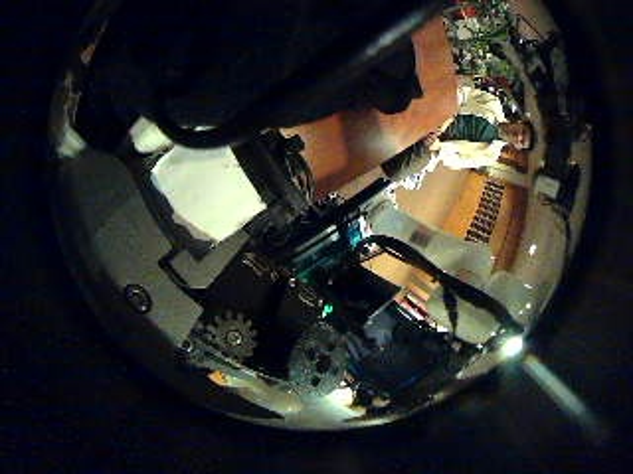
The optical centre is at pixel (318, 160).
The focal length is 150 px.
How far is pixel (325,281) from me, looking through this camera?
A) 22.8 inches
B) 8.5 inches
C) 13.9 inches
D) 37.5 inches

C) 13.9 inches

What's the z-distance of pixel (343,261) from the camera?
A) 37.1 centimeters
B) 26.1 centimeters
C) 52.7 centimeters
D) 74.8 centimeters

A) 37.1 centimeters

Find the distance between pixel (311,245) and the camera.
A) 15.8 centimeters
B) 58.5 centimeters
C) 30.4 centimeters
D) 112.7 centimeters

C) 30.4 centimeters

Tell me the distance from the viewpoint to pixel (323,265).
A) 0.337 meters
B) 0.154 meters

A) 0.337 meters

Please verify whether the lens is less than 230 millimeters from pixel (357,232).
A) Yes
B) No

B) No

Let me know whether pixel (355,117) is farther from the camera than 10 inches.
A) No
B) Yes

A) No

